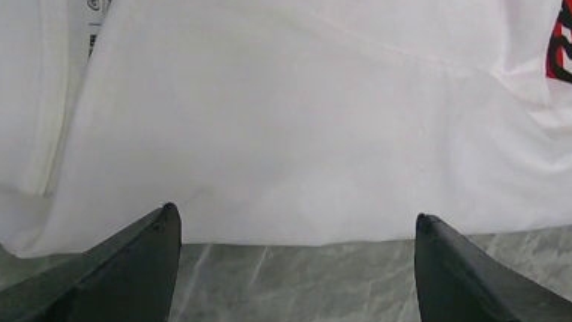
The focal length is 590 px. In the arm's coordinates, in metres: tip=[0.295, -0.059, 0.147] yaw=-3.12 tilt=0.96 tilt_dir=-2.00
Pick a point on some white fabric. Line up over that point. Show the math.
White fabric: pixel (316, 66)
Where the gripper would land: (154, 181)
Offset right in the image ≈ 0.081 m
Offset up in the image ≈ 0.053 m
Image right, in the arm's axes = (cos(yaw), sin(yaw)) = (cos(-3.12), sin(-3.12)) = (-1.000, -0.022)
Image up, in the arm's axes = (-sin(yaw), cos(yaw)) = (0.022, -1.000)
Move = offset right × image right + offset up × image up = 0.081 × (-1.000, -0.022) + 0.053 × (0.022, -1.000) = (-0.080, -0.055) m
Goal = tip + move = (0.295, -0.059) + (-0.080, -0.055) = (0.215, -0.114) m
Length of the move = √((-0.080)² + (-0.055)²) = 0.097 m
Lined up before the move (within 0.02 m)? 0.097 ≥ 0.02, so no
